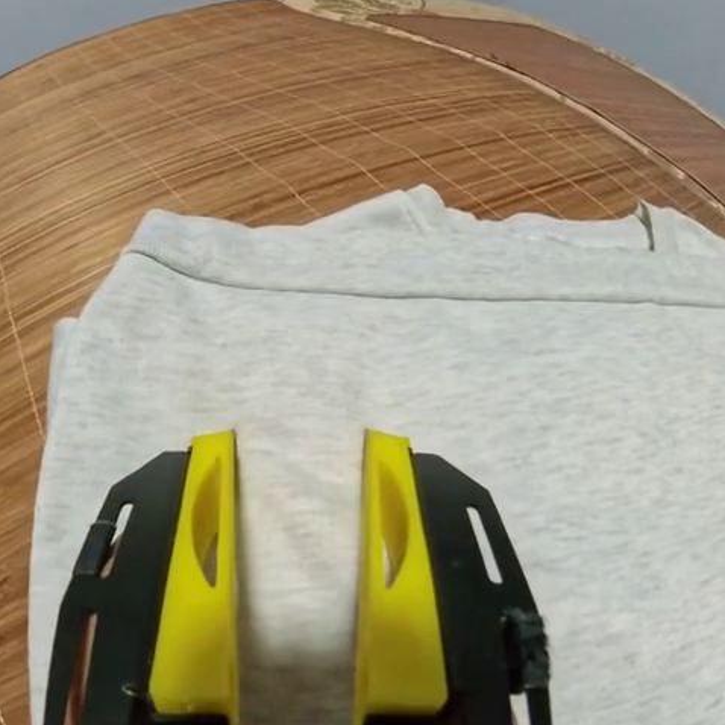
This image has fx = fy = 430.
the spot at column 590, row 291 vs the spot at column 539, row 452, which is further away
Answer: Of the pair the spot at column 590, row 291 and the spot at column 539, row 452, the one farther out is the spot at column 590, row 291.
the spot at column 9, row 574 vs the spot at column 246, row 131, which is further away
Answer: Of the pair the spot at column 9, row 574 and the spot at column 246, row 131, the one farther out is the spot at column 246, row 131.
the spot at column 416, row 152 vs the spot at column 234, row 220, which is further away
Answer: Of the pair the spot at column 416, row 152 and the spot at column 234, row 220, the one farther out is the spot at column 416, row 152.
For the log: distance between the spot at column 234, row 220 and the spot at column 416, row 152, in mm?
Answer: A straight line from the spot at column 234, row 220 to the spot at column 416, row 152 would be 173 mm long.
Estimate depth: the spot at column 379, row 187. Measure in mm.
Answer: In this image, the depth of the spot at column 379, row 187 is roughly 305 mm.
Taking depth into account, what's the distance between the spot at column 590, row 291 and the spot at column 246, row 131, in mm?
Answer: The direct distance between the spot at column 590, row 291 and the spot at column 246, row 131 works out to 306 mm.
what's the real distance the spot at column 539, row 452 to the spot at column 9, row 574
Measure in mm.
Answer: Between the spot at column 539, row 452 and the spot at column 9, row 574, the distance is 233 mm.
